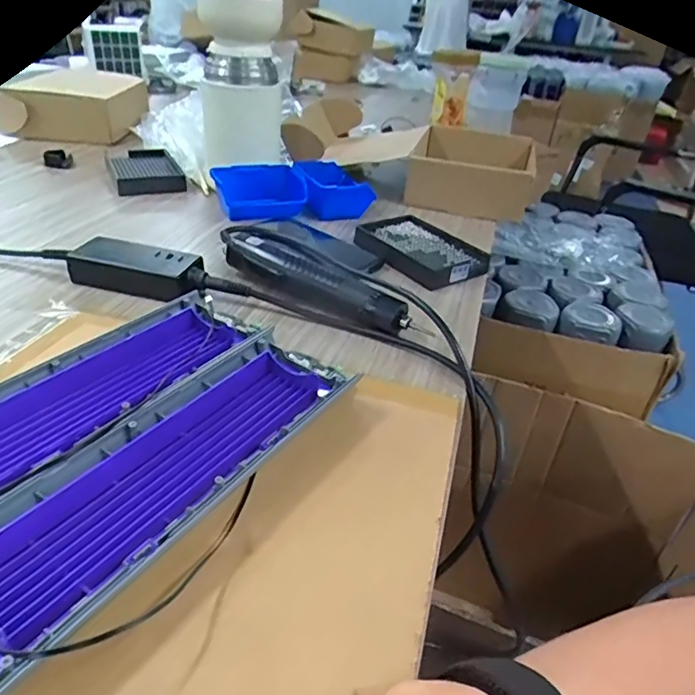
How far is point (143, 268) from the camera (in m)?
0.520
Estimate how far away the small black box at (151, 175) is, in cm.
81.1
